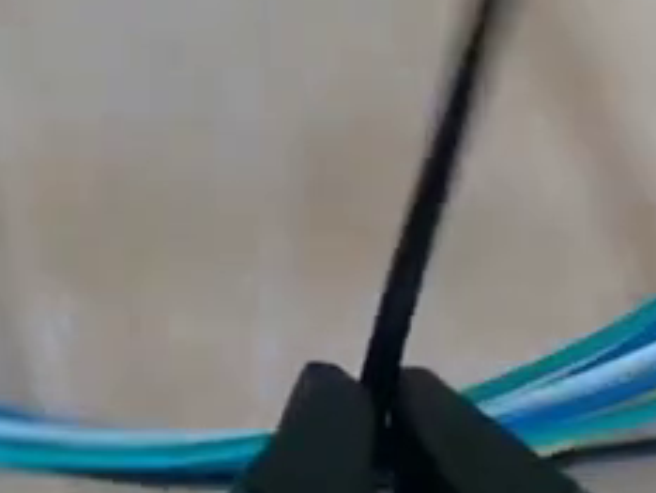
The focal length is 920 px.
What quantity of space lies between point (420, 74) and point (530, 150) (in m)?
0.02

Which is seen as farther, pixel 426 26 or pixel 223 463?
pixel 426 26

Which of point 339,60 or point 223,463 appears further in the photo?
point 339,60

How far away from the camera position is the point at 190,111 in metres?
0.16

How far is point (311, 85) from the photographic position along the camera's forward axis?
158 mm

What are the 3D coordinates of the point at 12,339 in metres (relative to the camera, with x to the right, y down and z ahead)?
(-0.053, 0.015, 0.150)

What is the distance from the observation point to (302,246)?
0.15 metres

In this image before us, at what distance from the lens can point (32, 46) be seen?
0.17 m

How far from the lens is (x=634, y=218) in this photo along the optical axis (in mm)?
143

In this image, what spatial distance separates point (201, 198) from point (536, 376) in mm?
62

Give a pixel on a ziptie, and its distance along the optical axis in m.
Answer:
(443, 119), 0.153 m

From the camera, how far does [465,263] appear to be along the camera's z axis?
14.4cm

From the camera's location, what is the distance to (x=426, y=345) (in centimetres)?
14.1

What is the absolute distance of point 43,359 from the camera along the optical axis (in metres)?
0.15

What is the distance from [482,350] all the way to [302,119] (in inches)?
1.95

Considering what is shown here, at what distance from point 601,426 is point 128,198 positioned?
85 millimetres

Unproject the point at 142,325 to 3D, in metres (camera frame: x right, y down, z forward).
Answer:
(-0.030, 0.013, 0.148)
